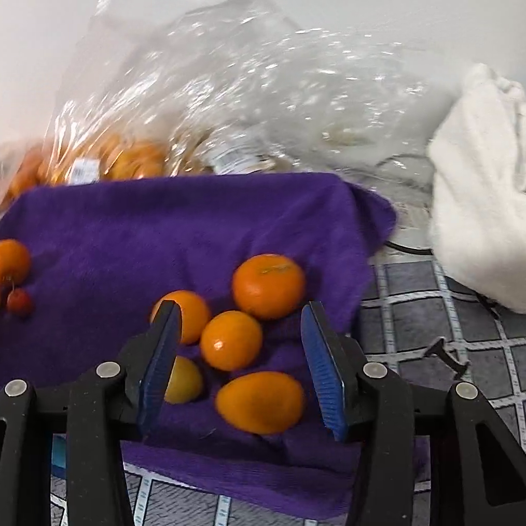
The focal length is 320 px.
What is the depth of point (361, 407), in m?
0.07
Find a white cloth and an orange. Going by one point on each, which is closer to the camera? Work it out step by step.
White cloth: pixel (504, 236), depth ≈ 14.2 cm
Orange: pixel (267, 285), depth ≈ 17.7 cm
Compare the depths: 14.2 < 17.7
Closer to the camera: white cloth
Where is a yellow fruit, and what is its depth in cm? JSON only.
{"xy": [265, 402], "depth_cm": 12.8}
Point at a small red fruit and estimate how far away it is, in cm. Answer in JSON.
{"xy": [20, 304], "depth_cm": 20.6}
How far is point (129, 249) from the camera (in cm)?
25.6
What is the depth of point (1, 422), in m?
0.05
